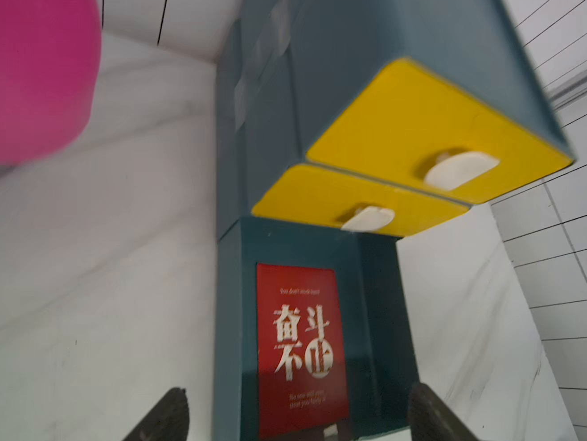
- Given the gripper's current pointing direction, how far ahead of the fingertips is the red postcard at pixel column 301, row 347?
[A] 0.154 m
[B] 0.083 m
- A
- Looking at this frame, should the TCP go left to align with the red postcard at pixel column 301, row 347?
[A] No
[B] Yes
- A
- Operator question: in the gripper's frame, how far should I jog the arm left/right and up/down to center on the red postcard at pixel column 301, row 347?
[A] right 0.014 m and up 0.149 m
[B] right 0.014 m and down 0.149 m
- B
